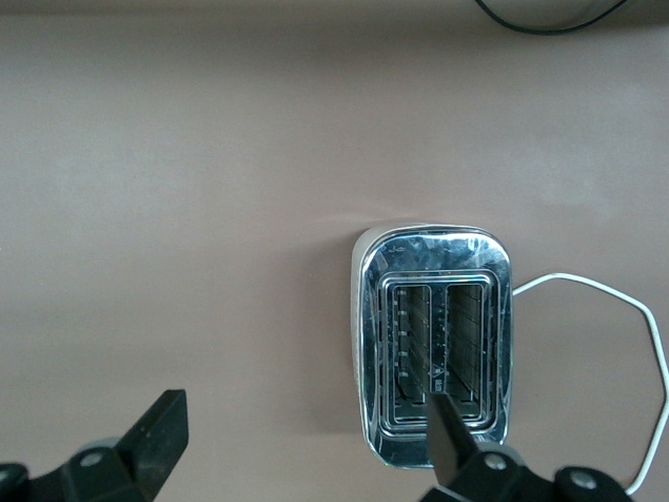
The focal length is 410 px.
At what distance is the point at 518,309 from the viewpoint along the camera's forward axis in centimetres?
58.2

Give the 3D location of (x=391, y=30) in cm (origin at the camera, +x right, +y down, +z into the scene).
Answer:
(7.7, -29.9, 54.9)

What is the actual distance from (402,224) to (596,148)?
0.295m

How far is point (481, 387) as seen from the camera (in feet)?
1.352

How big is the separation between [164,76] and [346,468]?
24.15 inches

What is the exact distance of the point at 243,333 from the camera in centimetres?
58.2

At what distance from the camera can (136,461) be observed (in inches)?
4.46

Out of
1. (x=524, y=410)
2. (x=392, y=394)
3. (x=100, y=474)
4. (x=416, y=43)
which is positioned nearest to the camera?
(x=100, y=474)

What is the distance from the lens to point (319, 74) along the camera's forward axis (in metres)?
0.552

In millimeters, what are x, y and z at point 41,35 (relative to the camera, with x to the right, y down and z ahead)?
(-391, -288, 544)

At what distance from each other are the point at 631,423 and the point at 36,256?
2.943 ft

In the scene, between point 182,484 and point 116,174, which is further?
point 182,484

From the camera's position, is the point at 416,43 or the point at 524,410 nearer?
the point at 416,43

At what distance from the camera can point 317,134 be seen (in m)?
0.559

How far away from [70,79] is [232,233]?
11.79 inches

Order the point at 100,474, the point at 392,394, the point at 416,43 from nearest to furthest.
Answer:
the point at 100,474
the point at 392,394
the point at 416,43

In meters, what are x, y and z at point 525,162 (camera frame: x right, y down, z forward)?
(0.267, -0.123, 0.566)

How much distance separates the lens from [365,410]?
1.357 ft

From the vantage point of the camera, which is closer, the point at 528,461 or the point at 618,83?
the point at 618,83

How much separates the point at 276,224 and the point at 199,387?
262 millimetres

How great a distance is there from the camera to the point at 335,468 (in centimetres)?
60.0

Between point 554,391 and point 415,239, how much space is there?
38.7 centimetres

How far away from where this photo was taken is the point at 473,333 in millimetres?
426
